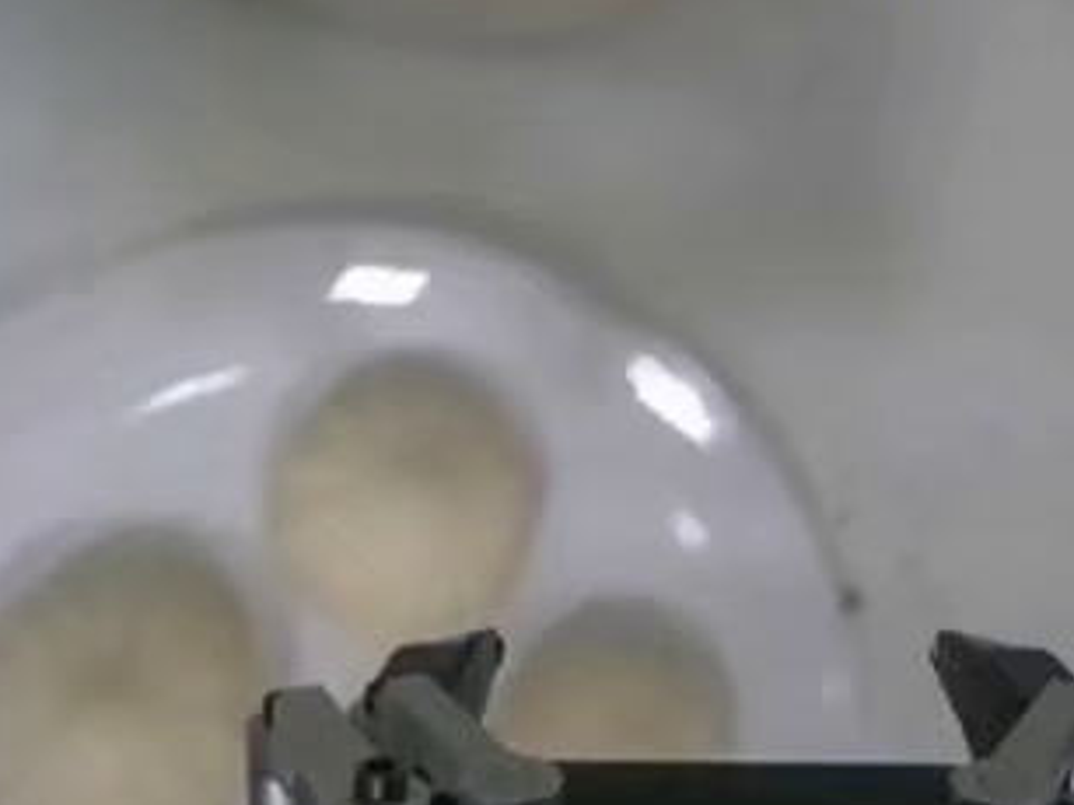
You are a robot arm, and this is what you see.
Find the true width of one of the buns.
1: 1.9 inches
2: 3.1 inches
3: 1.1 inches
2
